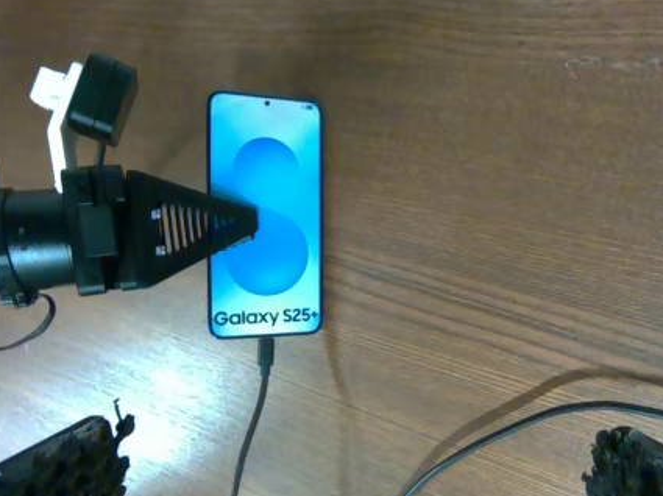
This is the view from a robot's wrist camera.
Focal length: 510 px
Aiming the tool tip at the phone at pixel 265,130 without moving forward requires 2.6 inches to the left and 0.5 inches up.
In camera coordinates, the phone at pixel 265,130 has a depth of 13.0 inches.
